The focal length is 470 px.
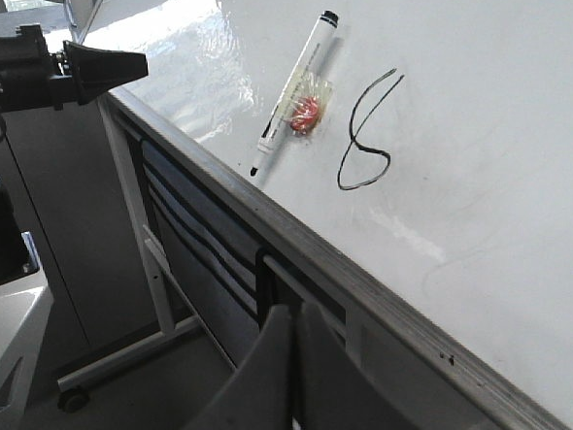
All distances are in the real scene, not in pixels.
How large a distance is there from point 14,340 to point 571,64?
19.02 inches

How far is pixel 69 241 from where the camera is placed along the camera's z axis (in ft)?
3.540

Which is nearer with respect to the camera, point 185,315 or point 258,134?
point 258,134

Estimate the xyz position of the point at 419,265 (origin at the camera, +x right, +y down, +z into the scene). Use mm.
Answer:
(78, 30, 277)

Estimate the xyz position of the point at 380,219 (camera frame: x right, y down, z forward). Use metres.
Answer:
(0.061, 0.003, 0.306)

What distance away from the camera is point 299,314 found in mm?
104

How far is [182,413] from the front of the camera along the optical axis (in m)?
1.238

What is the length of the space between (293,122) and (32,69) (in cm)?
22.1

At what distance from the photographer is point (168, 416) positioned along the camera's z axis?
1.232 metres

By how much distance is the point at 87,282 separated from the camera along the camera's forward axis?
1159 mm

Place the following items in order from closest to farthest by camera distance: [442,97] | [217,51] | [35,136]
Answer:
[442,97]
[217,51]
[35,136]

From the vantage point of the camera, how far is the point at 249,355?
88 mm

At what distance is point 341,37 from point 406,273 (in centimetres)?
20.0

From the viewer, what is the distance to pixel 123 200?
109.4 centimetres

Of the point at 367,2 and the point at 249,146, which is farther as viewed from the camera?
the point at 249,146

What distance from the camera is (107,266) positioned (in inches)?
45.79

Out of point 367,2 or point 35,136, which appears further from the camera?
point 35,136

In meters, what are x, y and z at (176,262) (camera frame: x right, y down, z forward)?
(-0.202, 0.087, 0.879)

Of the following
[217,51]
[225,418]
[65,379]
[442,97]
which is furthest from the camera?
[65,379]

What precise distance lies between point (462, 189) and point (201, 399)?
1.162 m

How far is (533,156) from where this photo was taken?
246 mm

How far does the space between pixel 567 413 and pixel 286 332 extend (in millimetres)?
178

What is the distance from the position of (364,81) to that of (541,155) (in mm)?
143
